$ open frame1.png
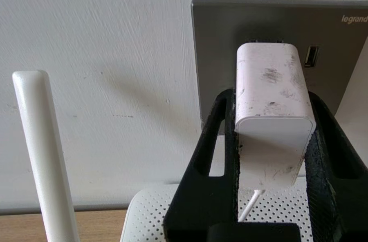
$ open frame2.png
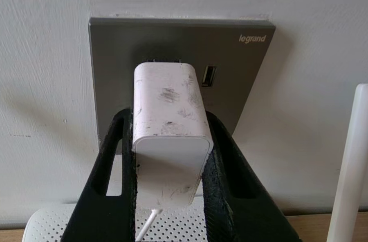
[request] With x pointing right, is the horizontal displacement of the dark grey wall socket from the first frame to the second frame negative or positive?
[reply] negative
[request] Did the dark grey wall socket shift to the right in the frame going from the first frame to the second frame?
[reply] no
